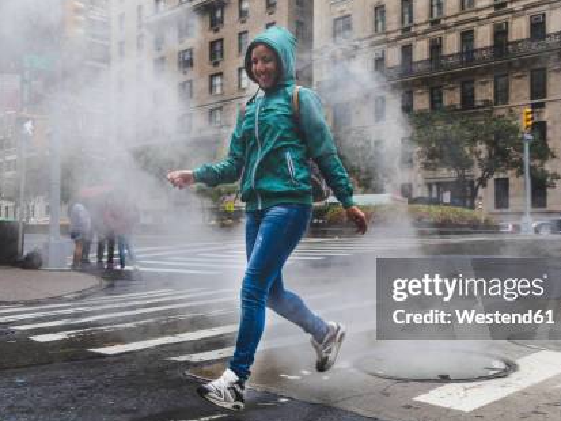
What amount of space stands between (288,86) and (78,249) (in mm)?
11421

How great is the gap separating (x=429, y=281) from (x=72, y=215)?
11.0 metres

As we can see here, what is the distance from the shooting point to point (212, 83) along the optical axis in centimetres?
972

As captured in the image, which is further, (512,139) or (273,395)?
(512,139)

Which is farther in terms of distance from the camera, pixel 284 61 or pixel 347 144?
pixel 347 144

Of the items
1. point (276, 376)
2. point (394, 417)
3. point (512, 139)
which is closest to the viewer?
point (394, 417)

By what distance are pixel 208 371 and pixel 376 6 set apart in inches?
597

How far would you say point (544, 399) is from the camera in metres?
3.53

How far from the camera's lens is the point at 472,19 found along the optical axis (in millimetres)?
27187

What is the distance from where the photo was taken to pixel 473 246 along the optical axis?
1629 cm

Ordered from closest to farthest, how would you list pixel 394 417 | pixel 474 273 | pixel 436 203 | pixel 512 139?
pixel 394 417, pixel 474 273, pixel 436 203, pixel 512 139

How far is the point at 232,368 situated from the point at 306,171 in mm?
1142

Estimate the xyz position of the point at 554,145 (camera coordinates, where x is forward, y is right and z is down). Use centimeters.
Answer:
(3942, 1633, -384)

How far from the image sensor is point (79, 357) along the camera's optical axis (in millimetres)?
4843

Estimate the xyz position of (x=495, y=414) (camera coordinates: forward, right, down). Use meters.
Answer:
(3.28, 1.06, 1.01)

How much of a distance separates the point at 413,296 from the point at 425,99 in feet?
58.4

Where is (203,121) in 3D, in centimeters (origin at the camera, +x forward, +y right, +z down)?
(1085, -125, -143)

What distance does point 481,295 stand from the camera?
5013 mm

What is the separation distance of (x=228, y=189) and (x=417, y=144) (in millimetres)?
10063

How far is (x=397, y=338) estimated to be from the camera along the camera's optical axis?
5094 mm

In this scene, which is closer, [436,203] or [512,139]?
[436,203]

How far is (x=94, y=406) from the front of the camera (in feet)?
11.4

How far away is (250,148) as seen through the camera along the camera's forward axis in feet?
12.8
